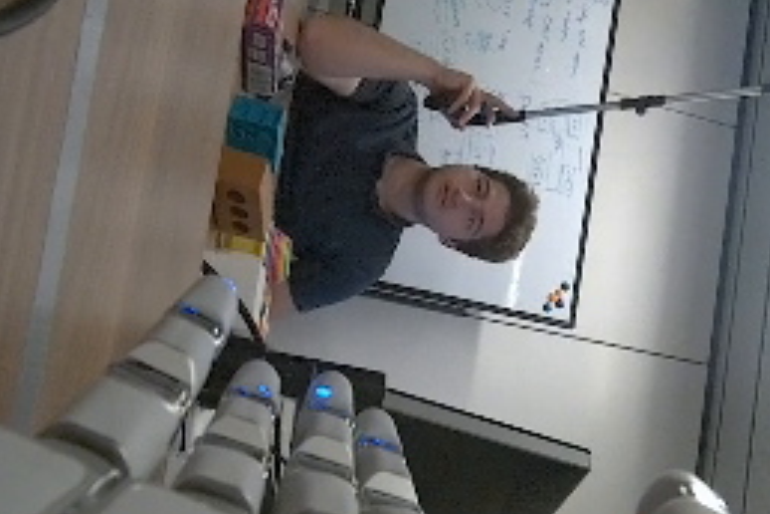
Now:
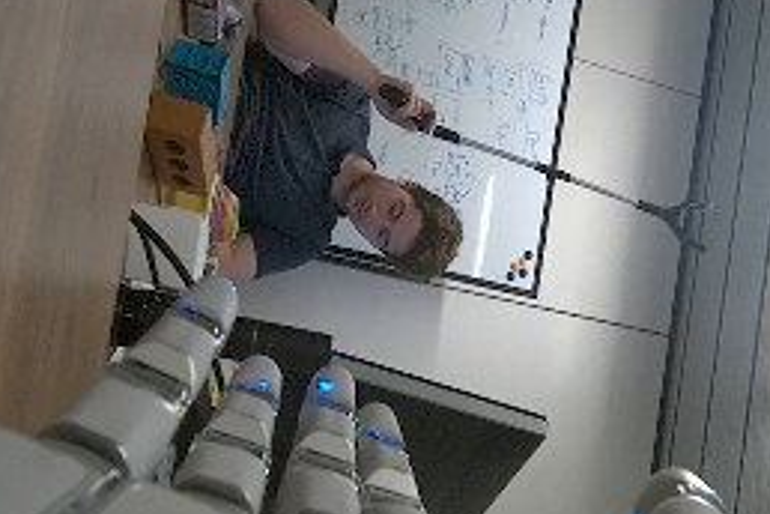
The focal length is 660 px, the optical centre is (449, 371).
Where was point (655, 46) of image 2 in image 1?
[688, 78]
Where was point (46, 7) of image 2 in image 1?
[146, 87]
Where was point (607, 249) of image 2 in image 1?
[644, 280]
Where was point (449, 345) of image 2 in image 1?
[486, 378]
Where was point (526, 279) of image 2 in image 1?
[562, 310]
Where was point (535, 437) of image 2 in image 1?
[578, 471]
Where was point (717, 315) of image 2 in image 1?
[758, 343]
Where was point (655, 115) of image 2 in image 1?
[689, 145]
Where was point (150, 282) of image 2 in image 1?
hidden
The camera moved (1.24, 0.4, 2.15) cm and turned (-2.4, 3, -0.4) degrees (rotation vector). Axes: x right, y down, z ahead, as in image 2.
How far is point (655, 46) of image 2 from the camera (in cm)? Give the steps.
Match in image 1: (688, 78)
Lens distortion: small, but non-square pixels can throw off triangulation
Estimated depth ≈ 253.8 cm
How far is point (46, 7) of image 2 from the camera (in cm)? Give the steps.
Match in image 1: (146, 87)
Lens distortion: small, but non-square pixels can throw off triangulation
Estimated depth ≈ 29.2 cm
